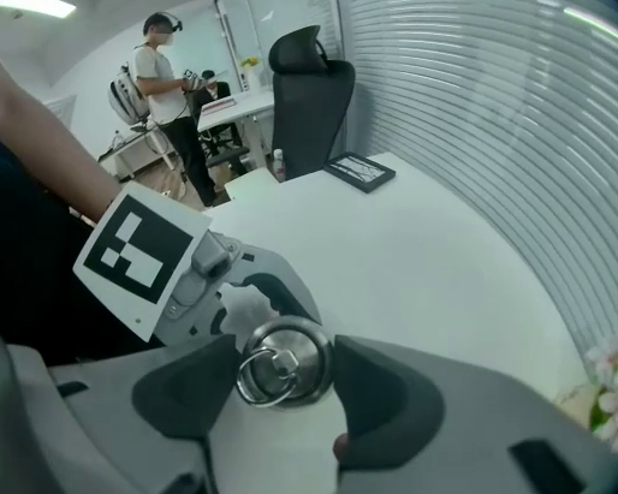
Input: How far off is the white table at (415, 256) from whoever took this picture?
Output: 28.5 cm
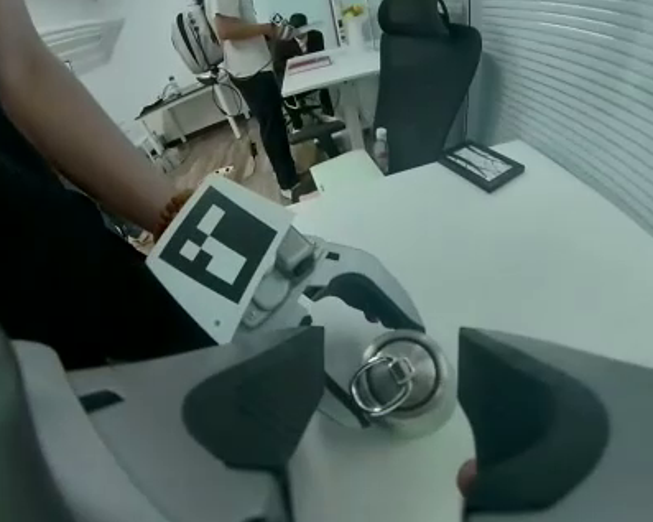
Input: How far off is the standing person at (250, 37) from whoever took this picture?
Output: 102.4 cm
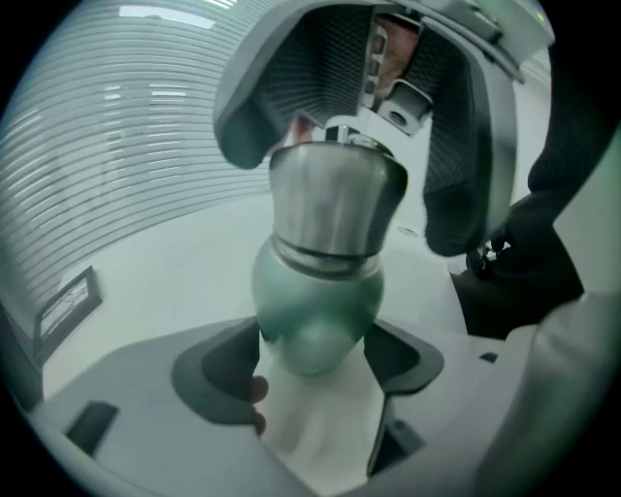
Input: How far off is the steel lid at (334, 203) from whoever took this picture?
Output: 4.2 cm
